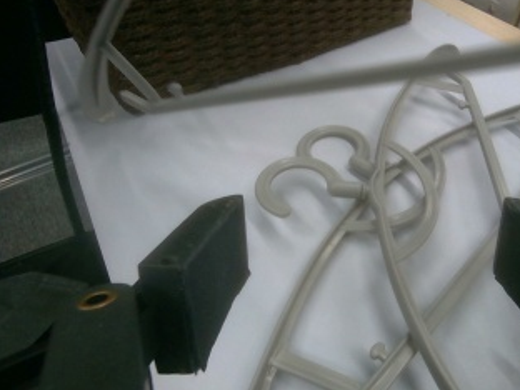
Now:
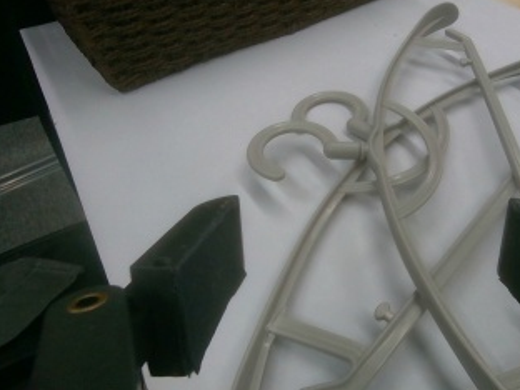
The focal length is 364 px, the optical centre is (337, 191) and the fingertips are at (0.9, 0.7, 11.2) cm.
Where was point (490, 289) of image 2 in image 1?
[479, 332]
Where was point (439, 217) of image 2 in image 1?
[434, 259]
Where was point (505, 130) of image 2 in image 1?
[497, 173]
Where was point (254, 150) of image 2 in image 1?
[261, 185]
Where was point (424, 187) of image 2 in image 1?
[422, 227]
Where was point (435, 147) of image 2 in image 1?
[432, 188]
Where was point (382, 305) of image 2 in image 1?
[377, 345]
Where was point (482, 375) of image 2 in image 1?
out of view
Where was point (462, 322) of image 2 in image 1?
[449, 362]
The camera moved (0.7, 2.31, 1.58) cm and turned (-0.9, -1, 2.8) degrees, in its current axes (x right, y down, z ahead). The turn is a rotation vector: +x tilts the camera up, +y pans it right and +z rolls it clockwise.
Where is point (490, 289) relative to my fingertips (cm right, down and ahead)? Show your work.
Same point in image 1: (479, 332)
Lens distortion: small
With the camera's turn undone = (479, 332) rotated by (0.9, 1, -2.8) degrees = (492, 319)
Shift in y = 319 − 289 = 30 px
Pixels from centre = 319 − 191 = 128 px
Depth = (focal length × move down − pixels from centre × move ahead) / shift = (364 × 2.31 − 128 × 1.58) / 30 = (840.84 − 202.24) / 30 = 638.6 / 30 = 21.3 cm
Right of the camera = (x − centre x) × depth / focal length = (490 − 337) × 21.3 / 364 = 9.0 cm
Down from the camera = (y − centre y) × depth / focal length = (289 − 191) × 21.3 / 364 = 5.7 cm
Offset = (right, down, depth) − fingertips = (9.0, 5.7, 21.3) − (0.9, 0.7, 11.2) = (8.1, 5.0, 10.1) cm
If I closed now, would that point be between the fingertips? no
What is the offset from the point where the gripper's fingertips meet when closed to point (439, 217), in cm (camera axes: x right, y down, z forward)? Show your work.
Same point in image 1: (434, 259)
Lens distortion: small
With the camera's turn undone = (434, 259) rotated by (0.9, 1, -2.8) degrees = (444, 248)
Shift in y = 248 − 217 = 31 px
Pixels from centre = 248 − 191 = 57 px
Depth = (focal length × move down − pixels from centre × move ahead) / shift = (364 × 2.31 − 57 × 1.58) / 31 = (840.84 − 90.06) / 31 = 750.78 / 31 = 24.2 cm
Right of the camera = (x − centre x) × depth / focal length = (439 − 337) × 24.2 / 364 = 6.8 cm
Down from the camera = (y − centre y) × depth / focal length = (217 − 191) × 24.2 / 364 = 1.7 cm
Offset = (right, down, depth) − fingertips = (6.8, 1.7, 24.2) − (0.9, 0.7, 11.2) = (5.9, 1.0, 13.0) cm
If I closed now, would that point be between the fingertips? no
